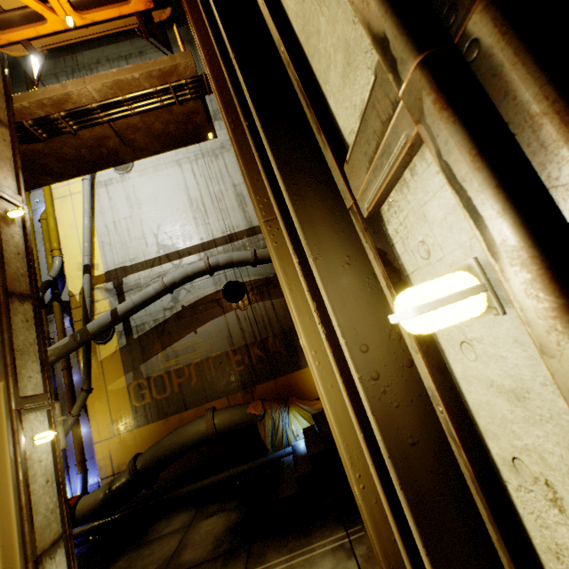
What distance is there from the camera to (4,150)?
4418 millimetres

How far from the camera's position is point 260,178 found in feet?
10.6

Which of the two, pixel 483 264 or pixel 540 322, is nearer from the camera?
pixel 540 322

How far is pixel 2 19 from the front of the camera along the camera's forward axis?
4008 millimetres

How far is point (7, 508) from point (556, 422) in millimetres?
4451

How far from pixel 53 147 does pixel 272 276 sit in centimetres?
667

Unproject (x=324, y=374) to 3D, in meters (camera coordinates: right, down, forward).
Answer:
(0.39, 0.86, 2.73)

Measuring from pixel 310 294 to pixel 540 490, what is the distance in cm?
108

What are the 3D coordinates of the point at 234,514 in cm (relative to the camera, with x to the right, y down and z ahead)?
(-100, 458, 566)

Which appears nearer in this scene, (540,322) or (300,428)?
(540,322)

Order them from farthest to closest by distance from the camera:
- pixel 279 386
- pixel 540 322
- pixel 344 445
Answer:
1. pixel 279 386
2. pixel 344 445
3. pixel 540 322

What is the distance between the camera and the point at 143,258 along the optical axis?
10.4 meters

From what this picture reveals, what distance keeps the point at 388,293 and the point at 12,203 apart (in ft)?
18.2

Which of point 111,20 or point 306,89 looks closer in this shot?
point 306,89

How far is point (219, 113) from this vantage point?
472 inches

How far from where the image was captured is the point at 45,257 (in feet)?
34.4

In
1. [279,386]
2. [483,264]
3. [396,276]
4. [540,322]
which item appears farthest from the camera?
[279,386]

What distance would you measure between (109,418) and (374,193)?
1112 centimetres

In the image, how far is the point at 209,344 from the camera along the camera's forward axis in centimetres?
968

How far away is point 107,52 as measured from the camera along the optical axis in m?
12.8

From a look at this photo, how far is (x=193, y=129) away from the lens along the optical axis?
6723mm

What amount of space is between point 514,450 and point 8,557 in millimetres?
4408

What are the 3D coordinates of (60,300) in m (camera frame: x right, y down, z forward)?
(-8.04, 0.59, 10.23)
